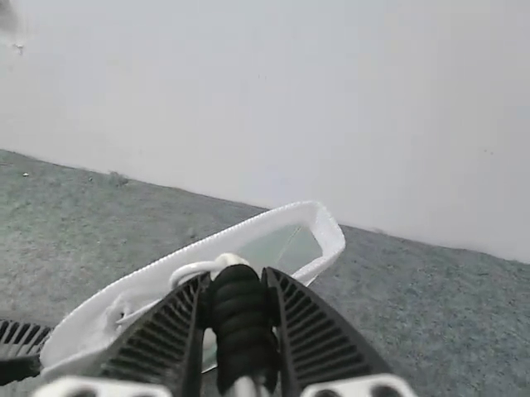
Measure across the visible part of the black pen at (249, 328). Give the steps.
True size ≈ 1.7 cm
Edge pixels: (213, 331), (273, 327)
Size in the image = √((273 − 213)² + (331 − 327)²) = 60 px
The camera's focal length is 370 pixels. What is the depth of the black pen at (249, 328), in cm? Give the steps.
Distance = focal length × true size ÷ size in the image = 370 × 1.7 ÷ 60 = 10.5 cm
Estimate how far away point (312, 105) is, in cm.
44.4
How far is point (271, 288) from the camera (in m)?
0.116
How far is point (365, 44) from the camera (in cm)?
39.3
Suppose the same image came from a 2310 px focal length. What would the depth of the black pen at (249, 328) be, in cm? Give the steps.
Distance = focal length × true size ÷ size in the image = 2310 × 1.7 ÷ 60 = 65.5 cm
